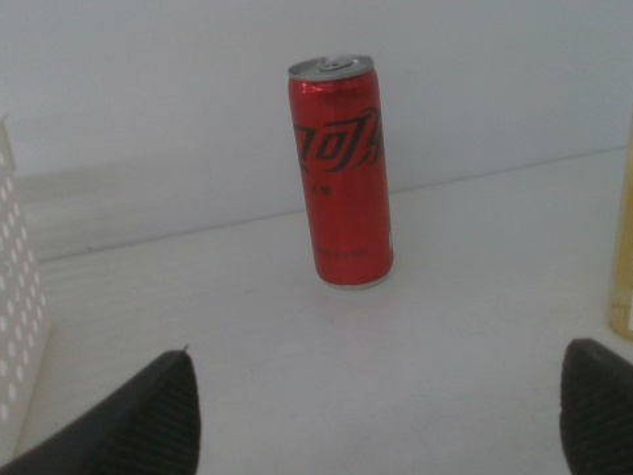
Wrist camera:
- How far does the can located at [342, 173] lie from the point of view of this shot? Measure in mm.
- Maybe 363 millimetres.
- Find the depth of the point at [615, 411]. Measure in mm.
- The point at [615, 411] sits about 93 millimetres away.
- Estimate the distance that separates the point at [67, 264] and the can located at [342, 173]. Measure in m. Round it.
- Looks like 0.26 metres.
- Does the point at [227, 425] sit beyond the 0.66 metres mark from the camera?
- No.
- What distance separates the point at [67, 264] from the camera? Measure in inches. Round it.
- Close to 20 inches.
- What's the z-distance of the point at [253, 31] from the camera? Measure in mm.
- Estimated at 467 millimetres.
